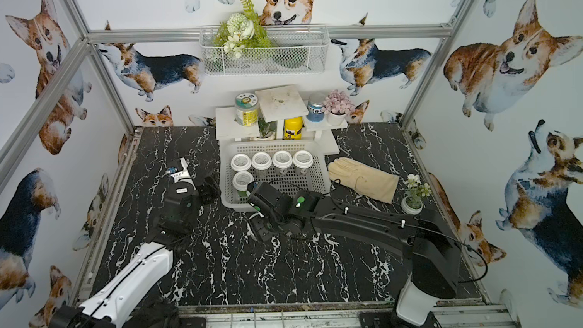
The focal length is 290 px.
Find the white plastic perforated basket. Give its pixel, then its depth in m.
(318, 178), 0.987 m
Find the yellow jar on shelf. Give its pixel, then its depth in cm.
(293, 128), 109.9 cm
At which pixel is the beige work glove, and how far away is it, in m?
(356, 173), 1.077 m
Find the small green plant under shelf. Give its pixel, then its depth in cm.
(266, 128), 112.4 cm
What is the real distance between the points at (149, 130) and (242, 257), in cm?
68.5
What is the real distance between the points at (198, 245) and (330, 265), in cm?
41.1
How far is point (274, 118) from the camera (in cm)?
96.1
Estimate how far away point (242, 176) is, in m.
0.98
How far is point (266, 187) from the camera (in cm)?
63.6
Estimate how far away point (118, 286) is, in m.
0.48
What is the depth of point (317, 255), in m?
0.89
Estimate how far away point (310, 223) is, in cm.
56.7
